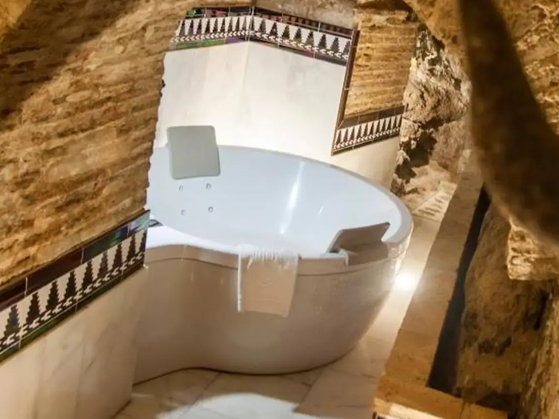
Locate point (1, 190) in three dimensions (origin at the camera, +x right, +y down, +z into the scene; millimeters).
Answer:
(-824, -69, 2439)

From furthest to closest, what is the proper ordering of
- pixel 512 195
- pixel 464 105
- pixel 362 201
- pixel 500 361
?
pixel 464 105
pixel 362 201
pixel 500 361
pixel 512 195

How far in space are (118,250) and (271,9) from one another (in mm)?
2692

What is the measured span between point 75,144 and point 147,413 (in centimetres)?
144

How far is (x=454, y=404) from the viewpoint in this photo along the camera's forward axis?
1774 mm

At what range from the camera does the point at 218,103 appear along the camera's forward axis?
5.27 m

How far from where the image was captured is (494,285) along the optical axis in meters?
2.07

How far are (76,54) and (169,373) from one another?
6.46 feet

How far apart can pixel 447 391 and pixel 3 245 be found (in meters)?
1.42

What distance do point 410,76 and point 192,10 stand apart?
2.22 meters

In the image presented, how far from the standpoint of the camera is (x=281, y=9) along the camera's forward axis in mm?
5324

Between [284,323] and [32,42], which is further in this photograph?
[284,323]

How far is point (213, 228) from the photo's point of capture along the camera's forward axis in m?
4.76

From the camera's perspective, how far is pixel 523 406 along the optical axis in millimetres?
1660

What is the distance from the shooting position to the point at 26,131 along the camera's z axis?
95.6 inches

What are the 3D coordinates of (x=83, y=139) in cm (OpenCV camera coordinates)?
(-66, -25, 273)

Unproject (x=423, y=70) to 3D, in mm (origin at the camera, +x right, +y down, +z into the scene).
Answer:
(1148, -1112, 6009)

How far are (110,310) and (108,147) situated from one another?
0.71 metres

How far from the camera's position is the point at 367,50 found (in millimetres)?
5721

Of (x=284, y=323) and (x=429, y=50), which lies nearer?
(x=284, y=323)

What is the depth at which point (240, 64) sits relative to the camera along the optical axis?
5370 mm

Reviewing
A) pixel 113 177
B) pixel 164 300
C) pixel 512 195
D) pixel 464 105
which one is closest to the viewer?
pixel 512 195

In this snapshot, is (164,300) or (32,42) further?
(164,300)
